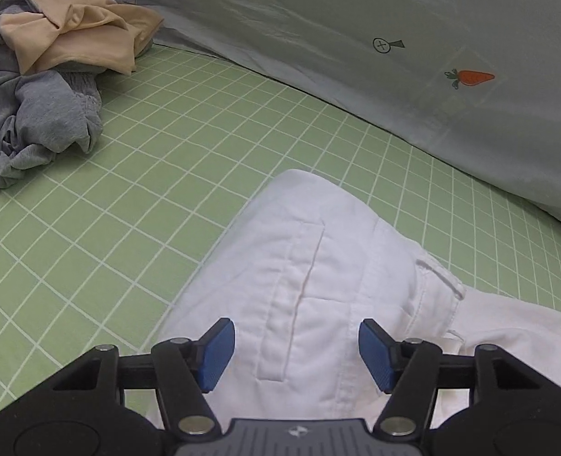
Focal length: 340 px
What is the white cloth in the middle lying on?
The white cloth is lying on a green surface with a grid of pale lines.
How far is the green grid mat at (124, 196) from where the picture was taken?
~319 millimetres
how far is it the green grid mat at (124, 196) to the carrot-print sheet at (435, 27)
~452 millimetres
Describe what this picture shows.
A black gripper with blue fingertips is over a crumpled white cloth on a green gridded surface, with grey and tan fabric at the upper left and a pale sheet with a carrot print at the back.
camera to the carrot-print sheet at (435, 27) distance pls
~377 millimetres
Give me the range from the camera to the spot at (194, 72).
~521 millimetres
